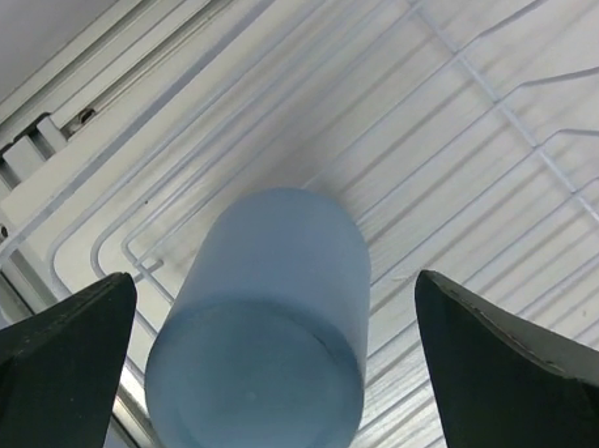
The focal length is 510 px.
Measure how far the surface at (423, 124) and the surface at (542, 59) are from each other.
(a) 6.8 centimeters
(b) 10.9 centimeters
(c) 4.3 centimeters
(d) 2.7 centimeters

a

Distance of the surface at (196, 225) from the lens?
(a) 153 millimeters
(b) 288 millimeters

b

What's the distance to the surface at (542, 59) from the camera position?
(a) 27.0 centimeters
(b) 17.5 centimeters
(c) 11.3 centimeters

a

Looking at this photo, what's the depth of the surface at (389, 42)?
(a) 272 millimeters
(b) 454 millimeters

a

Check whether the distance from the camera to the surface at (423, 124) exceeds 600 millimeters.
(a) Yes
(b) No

b

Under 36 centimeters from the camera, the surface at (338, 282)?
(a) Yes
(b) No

a

